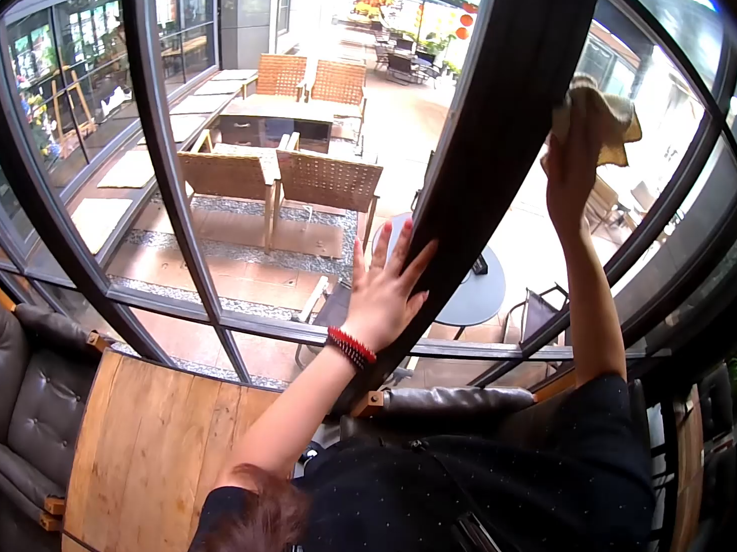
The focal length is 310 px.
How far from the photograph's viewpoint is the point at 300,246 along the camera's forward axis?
6.823 feet

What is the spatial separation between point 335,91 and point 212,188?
227.4 cm

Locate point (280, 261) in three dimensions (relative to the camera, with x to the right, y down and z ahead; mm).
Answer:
(-579, -95, 1971)

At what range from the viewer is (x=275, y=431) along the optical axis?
28.4 cm

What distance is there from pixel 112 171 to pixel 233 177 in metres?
0.946

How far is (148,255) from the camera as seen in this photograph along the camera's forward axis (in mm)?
1698

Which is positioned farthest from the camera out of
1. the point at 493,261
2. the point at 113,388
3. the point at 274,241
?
the point at 274,241

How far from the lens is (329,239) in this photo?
2171 mm

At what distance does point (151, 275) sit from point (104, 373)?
1.249 meters

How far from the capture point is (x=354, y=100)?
3223 millimetres

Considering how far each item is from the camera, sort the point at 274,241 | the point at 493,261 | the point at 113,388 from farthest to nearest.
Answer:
the point at 274,241, the point at 493,261, the point at 113,388

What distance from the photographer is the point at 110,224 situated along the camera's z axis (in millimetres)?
1217

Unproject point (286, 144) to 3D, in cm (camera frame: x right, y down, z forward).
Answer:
(-52.5, -88.7, 188.1)

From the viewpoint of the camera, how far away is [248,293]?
1766 millimetres

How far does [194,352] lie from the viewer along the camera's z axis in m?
1.433

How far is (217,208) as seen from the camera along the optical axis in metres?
2.124

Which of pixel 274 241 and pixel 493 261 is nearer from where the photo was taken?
pixel 493 261

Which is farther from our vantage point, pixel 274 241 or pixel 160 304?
pixel 274 241

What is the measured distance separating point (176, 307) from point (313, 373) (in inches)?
18.09

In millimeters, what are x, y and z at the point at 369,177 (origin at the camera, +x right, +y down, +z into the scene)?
(14, -535, 1622)

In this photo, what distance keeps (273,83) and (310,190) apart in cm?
210.9

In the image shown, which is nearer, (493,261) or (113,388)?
(113,388)

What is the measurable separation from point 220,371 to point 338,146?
2488mm
